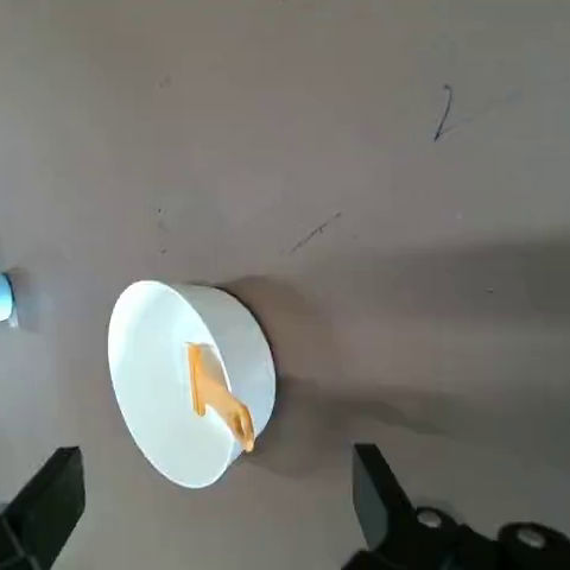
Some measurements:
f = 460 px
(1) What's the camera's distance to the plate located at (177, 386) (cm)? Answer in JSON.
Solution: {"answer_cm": 30.7}
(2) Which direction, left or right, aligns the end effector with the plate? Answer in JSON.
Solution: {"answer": "left"}
